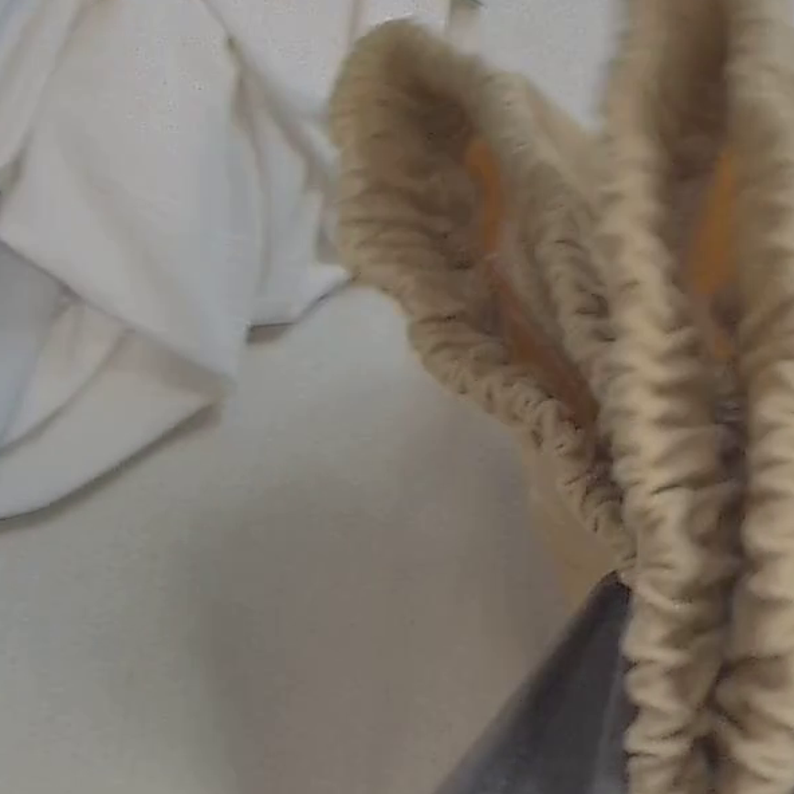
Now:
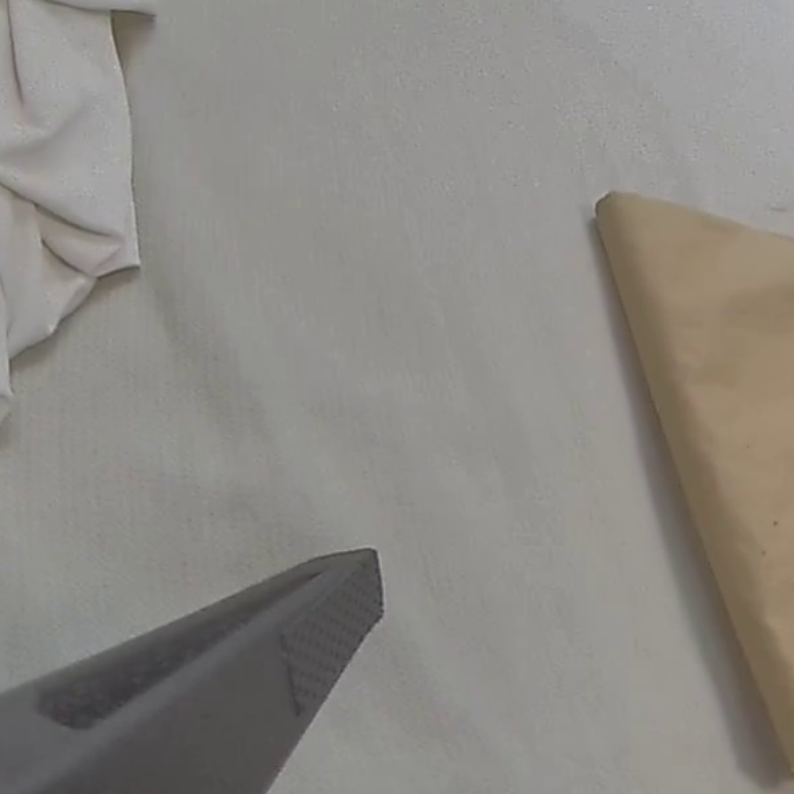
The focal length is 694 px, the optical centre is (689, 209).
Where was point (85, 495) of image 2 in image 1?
[275, 507]
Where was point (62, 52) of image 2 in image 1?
[400, 19]
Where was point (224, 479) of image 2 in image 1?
[422, 535]
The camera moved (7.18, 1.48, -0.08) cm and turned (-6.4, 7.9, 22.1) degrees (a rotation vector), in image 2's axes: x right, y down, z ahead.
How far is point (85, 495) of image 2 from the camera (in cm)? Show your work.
Match in image 1: (275, 507)
Lens distortion: too large to triangulate
Depth by eye ≈ 13.5 cm
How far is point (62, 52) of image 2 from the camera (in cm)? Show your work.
Match in image 1: (400, 19)
Lens distortion: too large to triangulate
Depth by eye ≈ 16.9 cm
